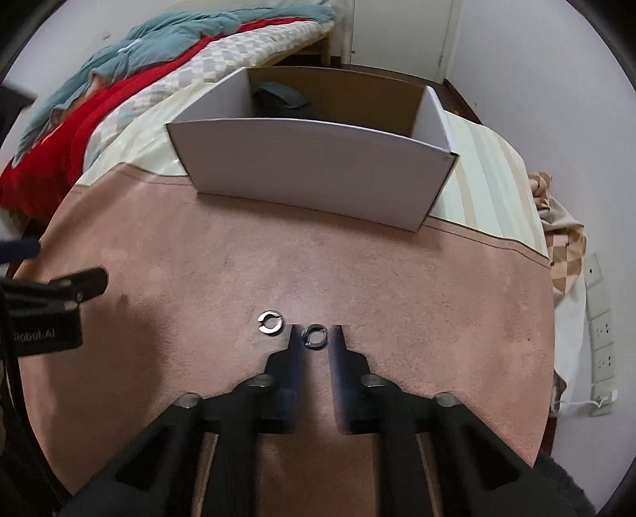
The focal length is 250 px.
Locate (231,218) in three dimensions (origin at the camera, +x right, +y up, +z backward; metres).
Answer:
(-0.060, 0.037, -0.165)

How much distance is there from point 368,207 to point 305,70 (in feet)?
0.480

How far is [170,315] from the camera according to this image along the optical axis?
131 mm

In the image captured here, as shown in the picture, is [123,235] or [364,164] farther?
[123,235]

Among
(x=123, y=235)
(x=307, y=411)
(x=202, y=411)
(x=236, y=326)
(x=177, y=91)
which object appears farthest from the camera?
(x=177, y=91)

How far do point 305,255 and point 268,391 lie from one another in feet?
0.311

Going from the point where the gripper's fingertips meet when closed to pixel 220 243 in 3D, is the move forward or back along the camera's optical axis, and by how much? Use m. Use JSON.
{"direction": "forward", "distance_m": 0.026}

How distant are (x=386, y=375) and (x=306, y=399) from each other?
44mm

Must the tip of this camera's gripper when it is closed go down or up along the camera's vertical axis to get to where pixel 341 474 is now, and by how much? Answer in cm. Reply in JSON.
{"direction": "down", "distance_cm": 6.8}

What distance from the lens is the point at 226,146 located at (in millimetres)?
130

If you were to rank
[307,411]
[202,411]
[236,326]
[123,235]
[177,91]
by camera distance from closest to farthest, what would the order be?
[202,411]
[307,411]
[236,326]
[123,235]
[177,91]

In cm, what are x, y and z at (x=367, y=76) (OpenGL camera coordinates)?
(4.5, 16.7, -16.1)

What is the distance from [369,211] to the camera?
0.511 feet

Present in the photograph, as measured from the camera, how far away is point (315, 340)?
0.127 metres

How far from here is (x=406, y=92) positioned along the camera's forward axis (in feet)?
0.536

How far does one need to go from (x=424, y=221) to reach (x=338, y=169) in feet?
0.220

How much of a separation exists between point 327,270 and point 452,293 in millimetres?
82

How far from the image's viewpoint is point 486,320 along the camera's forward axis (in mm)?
130

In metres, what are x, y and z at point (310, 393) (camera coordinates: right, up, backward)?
(-0.003, -0.063, -0.114)

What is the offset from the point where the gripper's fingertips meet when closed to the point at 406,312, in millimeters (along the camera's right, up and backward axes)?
(51, 12, -5)

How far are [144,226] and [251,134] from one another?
0.121m

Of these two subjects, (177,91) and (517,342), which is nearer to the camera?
(517,342)

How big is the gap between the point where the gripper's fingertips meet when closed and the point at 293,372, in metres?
0.051

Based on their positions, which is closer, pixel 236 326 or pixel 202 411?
pixel 202 411

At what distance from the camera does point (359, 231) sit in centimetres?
16.0

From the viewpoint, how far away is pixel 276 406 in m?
0.064

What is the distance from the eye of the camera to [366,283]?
142 mm
